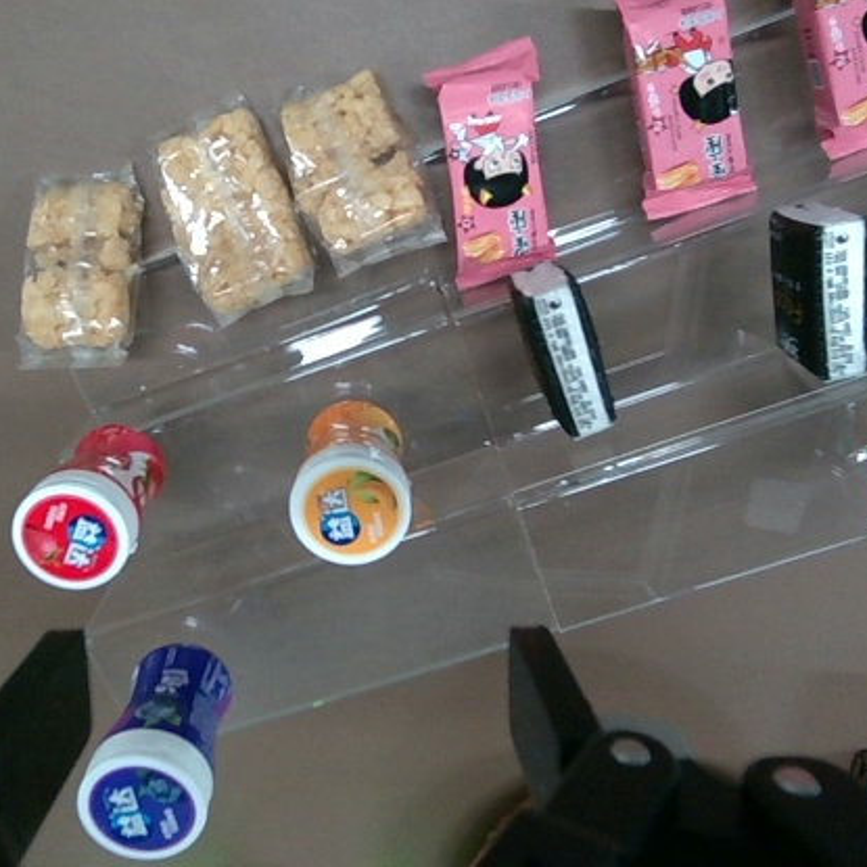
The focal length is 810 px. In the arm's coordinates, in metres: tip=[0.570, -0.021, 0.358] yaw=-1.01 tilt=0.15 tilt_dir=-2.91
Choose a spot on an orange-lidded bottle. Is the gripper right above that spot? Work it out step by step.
Orange-lidded bottle: at (352, 481)
Where the gripper would land: (369, 299)
Error right in the image ≈ -0.003 m
Error up in the image ≈ -0.051 m
Image right, in the arm's axes = (cos(yaw), sin(yaw)) = (cos(-1.01), sin(-1.01)) = (0.532, -0.847)
Image up, in the arm's axes = (-sin(yaw), cos(yaw)) = (0.847, 0.532)
Move = error right * image right + error up * image up = -0.003 * (0.532, -0.847) + (-0.051) * (0.847, 0.532) = (-0.045, -0.025) m
New position = tip + move = (0.570, -0.021) + (-0.045, -0.025) = (0.525, -0.046) m
Length of the move = sqrt((-0.045)^2 + (-0.025)^2) = 0.051 m
Lined up (within 0.02 m)? 0.051 >= 0.02, so no
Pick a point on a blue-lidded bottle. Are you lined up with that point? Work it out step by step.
Blue-lidded bottle: at (155, 755)
Where the gripper would land: (369, 299)
Error right in the image ≈ -0.083 m
Error up in the image ≈ -0.147 m
Image right, in the arm's axes = (cos(yaw), sin(yaw)) = (cos(-1.01), sin(-1.01)) = (0.532, -0.847)
Image up, in the arm's axes = (-sin(yaw), cos(yaw)) = (0.847, 0.532)
Move = error right * image right + error up * image up = -0.083 * (0.532, -0.847) + (-0.147) * (0.847, 0.532) = (-0.169, -0.008) m
New position = tip + move = (0.570, -0.021) + (-0.169, -0.008) = (0.401, -0.029) m
Length of the move = sqrt((-0.169)^2 + (-0.008)^2) = 0.169 m
Lined up (within 0.02 m)? 0.169 >= 0.02, so no
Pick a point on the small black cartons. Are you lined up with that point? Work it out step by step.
Small black cartons: at (563, 349)
Where the gripper would land: (369, 299)
Error right in the image ≈ 0.093 m
Error up in the image ≈ 0.000 m
Image right, in the arm's axes = (cos(yaw), sin(yaw)) = (cos(-1.01), sin(-1.01)) = (0.532, -0.847)
Image up, in the arm's axes = (-sin(yaw), cos(yaw)) = (0.847, 0.532)
Move = error right * image right + error up * image up = 0.093 * (0.532, -0.847) + 0.000 * (0.847, 0.532) = (0.049, -0.079) m
New position = tip + move = (0.570, -0.021) + (0.049, -0.079) = (0.619, -0.100) m
Length of the move = sqrt(0.049^2 + (-0.079)^2) = 0.093 m
Lined up (within 0.02 m)? 0.093 >= 0.02, so no
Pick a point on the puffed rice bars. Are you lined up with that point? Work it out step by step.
Puffed rice bars: at (228, 214)
Where the gripper would land: (369, 299)
Error right in the image ≈ -0.078 m
Error up in the image ≈ 0.057 m
Image right, in the arm's axes = (cos(yaw), sin(yaw)) = (cos(-1.01), sin(-1.01)) = (0.532, -0.847)
Image up, in the arm's axes = (-sin(yaw), cos(yaw)) = (0.847, 0.532)
Move = error right * image right + error up * image up = -0.078 * (0.532, -0.847) + 0.057 * (0.847, 0.532) = (0.007, 0.096) m
New position = tip + move = (0.570, -0.021) + (0.007, 0.096) = (0.577, 0.075) m
Length of the move = sqrt(0.007^2 + 0.096^2) = 0.096 m
Lined up (within 0.02 m)? 0.096 >= 0.02, so no
